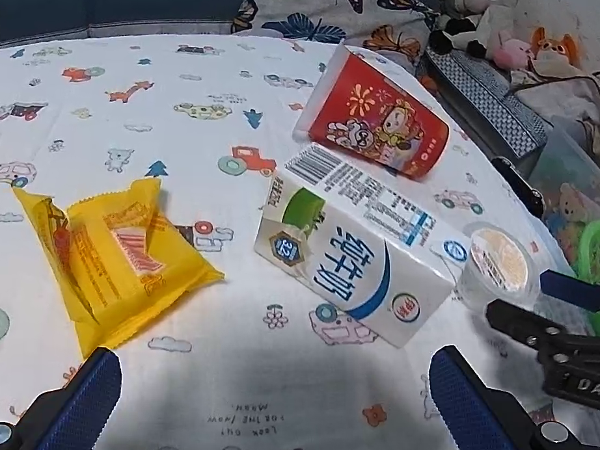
Relative to the milk carton at (336, 227), which way is the yellow snack wrapper at (119, 263) in the photo: right or left? -> Left.
Check this for me: is the milk carton at (336, 227) wider than 2 inches? Reply YES or NO. -> YES.
Moving the bed cover at (253, 350) horizontally to reach the yellow snack wrapper at (119, 263): right or left? -> Left.
Tell me if the milk carton at (336, 227) is up or down from the bed cover at (253, 350) in this photo. -> Up.
To bring the yellow snack wrapper at (119, 263) over to the bed cover at (253, 350), does the robot need to move it down or up in the image? -> Down.
